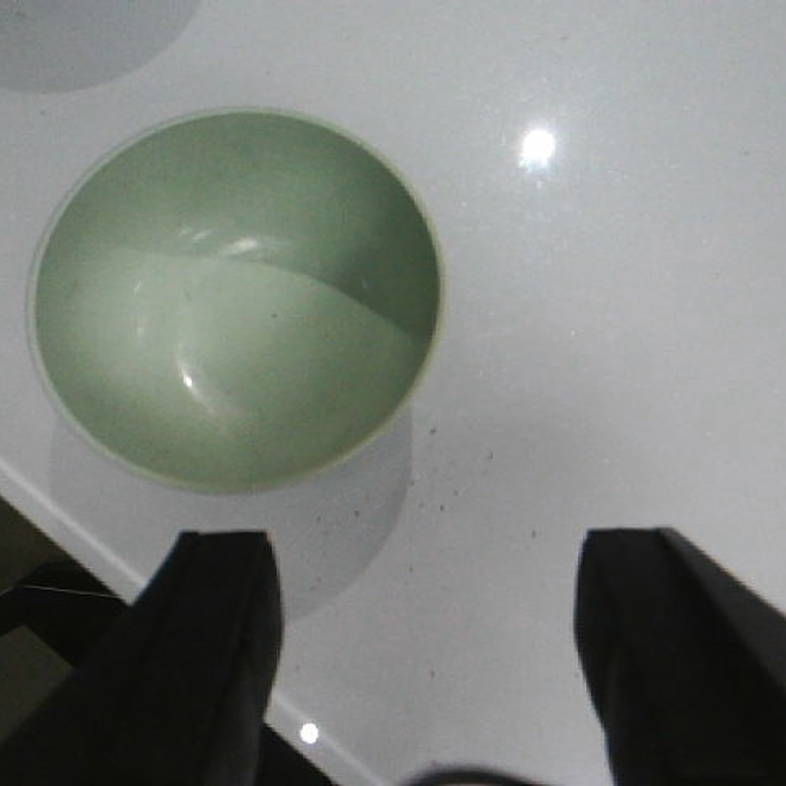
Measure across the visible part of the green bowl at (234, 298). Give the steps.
Real size ≈ 12.8 cm
Edge pixels: (95, 441), (377, 158)
Size in the image = √((377 − 95)² + (441 − 158)²) = 400 px
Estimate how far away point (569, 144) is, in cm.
35.0
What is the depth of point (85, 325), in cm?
27.8
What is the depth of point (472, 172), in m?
0.345
